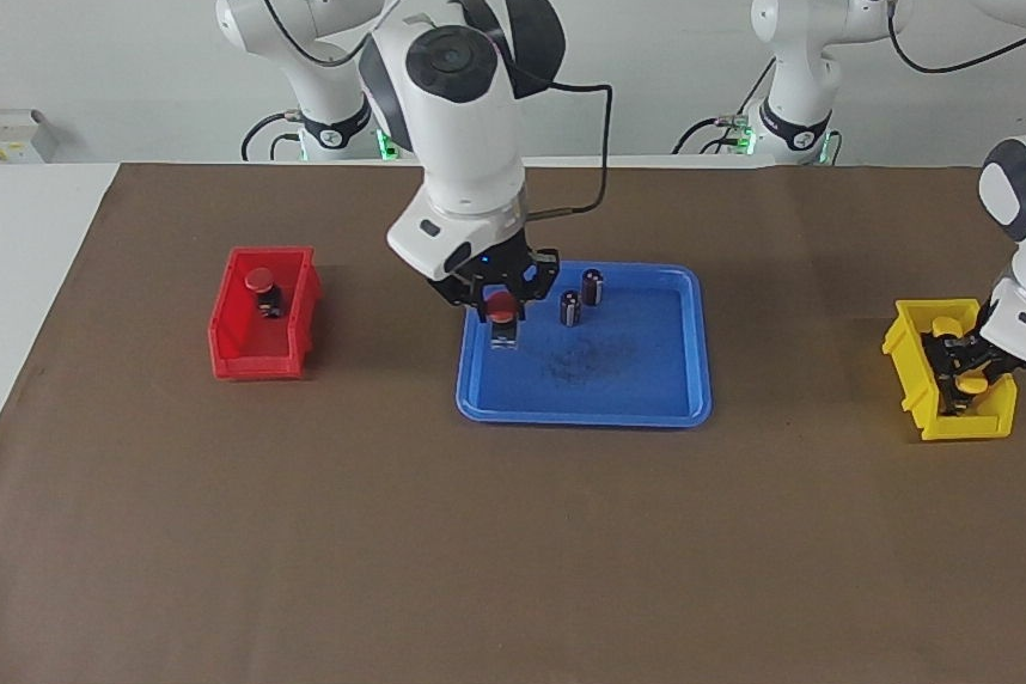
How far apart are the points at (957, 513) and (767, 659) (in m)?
0.309
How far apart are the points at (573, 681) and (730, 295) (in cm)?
57.0
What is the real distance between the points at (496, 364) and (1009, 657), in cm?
69.0
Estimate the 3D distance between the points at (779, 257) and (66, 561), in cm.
102.3
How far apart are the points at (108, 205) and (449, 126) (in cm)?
89.4
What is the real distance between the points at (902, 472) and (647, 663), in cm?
40.4
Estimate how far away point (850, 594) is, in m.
0.845
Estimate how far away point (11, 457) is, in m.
0.921
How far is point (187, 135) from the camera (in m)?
1.943
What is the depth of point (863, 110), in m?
1.982
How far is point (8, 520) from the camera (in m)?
0.876
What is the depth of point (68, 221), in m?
1.146
